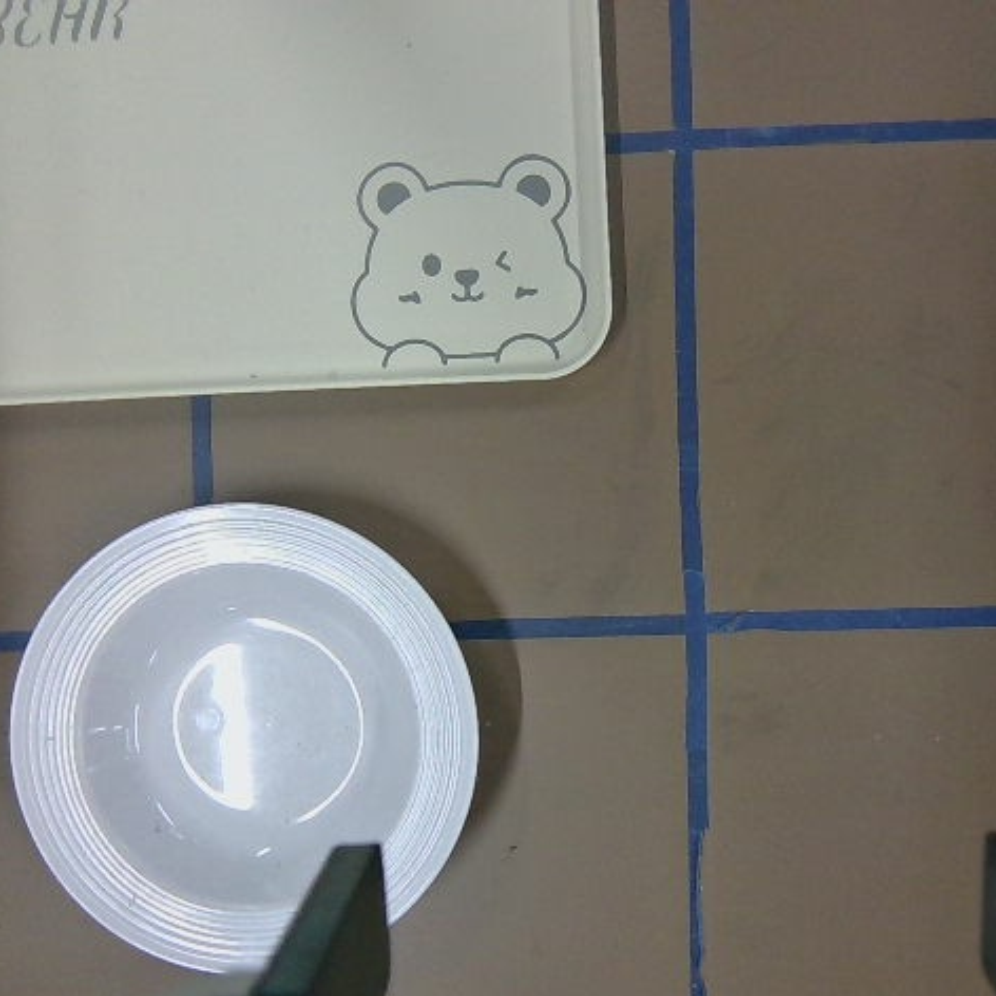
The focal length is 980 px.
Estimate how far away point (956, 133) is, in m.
0.476
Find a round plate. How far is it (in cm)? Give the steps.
Pixel: (247, 701)
Edges: (24, 809), (459, 653)
Apparent size = sqrt((459 - 24)^2 + (809 - 653)^2) = 462 px
Real size ≈ 22.0 cm
Distance from the camera = focal length * real size / apparent size = 980 * 22.0 / 462 = 46.7 cm
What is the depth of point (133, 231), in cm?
48.8
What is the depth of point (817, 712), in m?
0.482
